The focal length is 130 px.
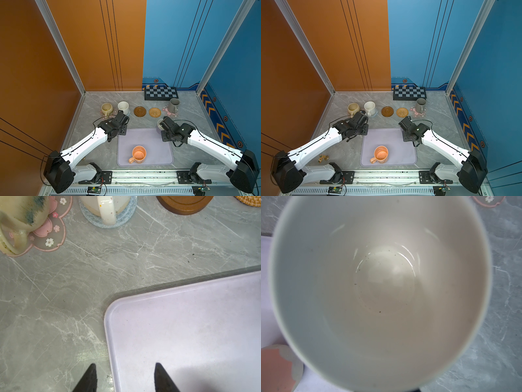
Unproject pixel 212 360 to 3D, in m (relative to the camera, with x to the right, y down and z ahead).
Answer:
(0.132, 0.100, 0.223)

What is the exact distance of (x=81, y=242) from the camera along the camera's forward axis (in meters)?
0.24

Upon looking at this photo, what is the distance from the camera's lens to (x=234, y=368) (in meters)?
0.22

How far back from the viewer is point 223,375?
22.2 centimetres

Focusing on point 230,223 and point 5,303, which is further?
point 230,223

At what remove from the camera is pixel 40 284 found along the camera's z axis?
22.7 centimetres

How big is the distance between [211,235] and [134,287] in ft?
0.53

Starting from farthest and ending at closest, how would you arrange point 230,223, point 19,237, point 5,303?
point 230,223, point 5,303, point 19,237

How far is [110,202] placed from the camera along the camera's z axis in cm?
14.8

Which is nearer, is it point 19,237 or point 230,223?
point 19,237

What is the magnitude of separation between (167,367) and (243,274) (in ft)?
0.61

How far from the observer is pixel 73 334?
0.22 metres

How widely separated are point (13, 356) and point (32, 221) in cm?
20.4

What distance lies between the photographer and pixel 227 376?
222 millimetres

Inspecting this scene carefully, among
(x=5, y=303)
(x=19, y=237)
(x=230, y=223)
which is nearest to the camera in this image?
(x=19, y=237)

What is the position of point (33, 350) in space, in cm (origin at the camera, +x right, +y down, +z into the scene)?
(-16.0, 8.7, 21.8)

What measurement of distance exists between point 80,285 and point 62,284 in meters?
0.03

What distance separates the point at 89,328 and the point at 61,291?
76 millimetres

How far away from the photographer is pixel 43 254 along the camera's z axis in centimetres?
23.2

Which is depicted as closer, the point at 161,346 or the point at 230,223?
the point at 161,346

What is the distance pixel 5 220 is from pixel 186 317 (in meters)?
0.29

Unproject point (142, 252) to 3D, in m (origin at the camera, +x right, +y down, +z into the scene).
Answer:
(0.020, -0.067, 0.237)

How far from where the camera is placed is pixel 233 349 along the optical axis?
0.23 m
